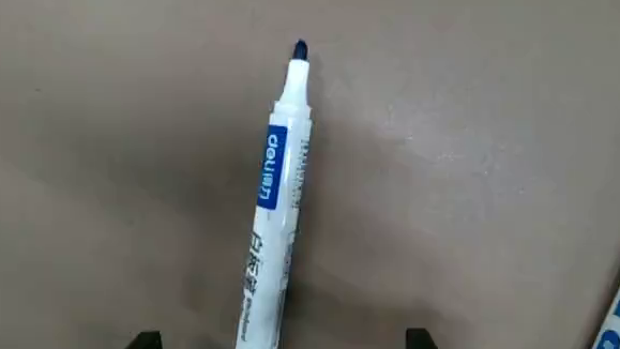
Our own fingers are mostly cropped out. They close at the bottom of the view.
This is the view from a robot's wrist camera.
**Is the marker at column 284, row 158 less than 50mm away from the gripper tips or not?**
no

